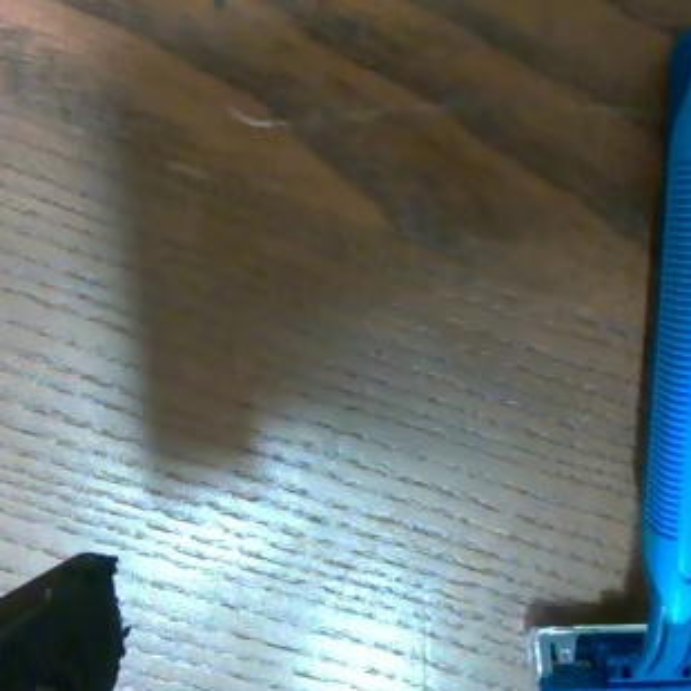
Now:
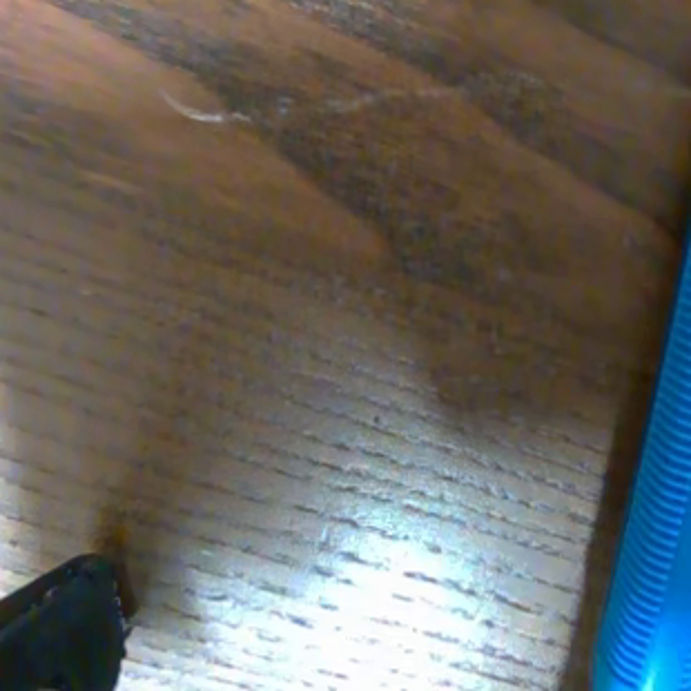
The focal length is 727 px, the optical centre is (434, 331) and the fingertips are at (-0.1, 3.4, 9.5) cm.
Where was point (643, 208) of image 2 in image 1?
[574, 193]
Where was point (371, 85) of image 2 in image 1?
[377, 102]
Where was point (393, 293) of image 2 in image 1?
[392, 254]
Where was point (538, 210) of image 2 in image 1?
[497, 193]
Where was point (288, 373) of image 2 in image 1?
[313, 316]
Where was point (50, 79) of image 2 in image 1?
[147, 95]
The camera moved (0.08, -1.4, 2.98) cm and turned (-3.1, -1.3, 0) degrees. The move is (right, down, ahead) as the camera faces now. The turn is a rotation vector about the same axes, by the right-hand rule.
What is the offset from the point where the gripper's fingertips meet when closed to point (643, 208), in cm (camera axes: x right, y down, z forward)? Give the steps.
Same point in image 1: (574, 193)
Lens distortion: small
With the camera's turn undone = (574, 193) rotated by (3.1, 1.3, 0) degrees = (593, 151)
Disparity in y = 151 - 208 = -57 px
Pixels from centre = 151 - 331 = -180 px
Depth = (focal length · move down - pixels from centre · move ahead) / disparity = (727 · (-1.4) - (-180) · 2.98) / (-57) = (-1017.8 - (-536.4)) / (-57) = -481.4 / (-57) = 8.4 cm
Right of the camera = (x - centre x) · depth / focal length = (643 - 434) · 8.4 / 727 = 2.4 cm
Down from the camera = (y - centre y) · depth / focal length = (208 - 331) · 8.4 / 727 = -1.4 cm
Offset = (right, down, depth) - fingertips = (2.4, -1.4, 8.4) - (-0.1, 3.4, 9.5) = (2.5, -4.8, -1.1) cm
Would closing now pinch that exact spot? no
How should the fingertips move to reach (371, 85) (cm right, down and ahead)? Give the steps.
Same point in image 1: (377, 102)
Lens distortion: small
With the camera's turn undone = (377, 102) rotated by (3.1, 1.3, 0) degrees = (393, 58)
Disparity in y = 58 - 85 = -27 px
Pixels from centre = 58 - 331 = -273 px
Depth = (focal length · move down - pixels from centre · move ahead) / disparity = (727 · (-1.4) - (-273) · 2.98) / (-27) = (-1017.8 - (-813.54)) / (-27) = -204.26 / (-27) = 7.6 cm
Right of the camera = (x - centre x) · depth / focal length = (371 - 434) · 7.6 / 727 = -0.7 cm
Down from the camera = (y - centre y) · depth / focal length = (85 - 331) · 7.6 / 727 = -2.6 cm
Offset = (right, down, depth) - fingertips = (-0.7, -2.6, 7.6) - (-0.1, 3.4, 9.5) = (-0.6, -6.0, -1.9) cm
Would closing now pinch that exact spot? no
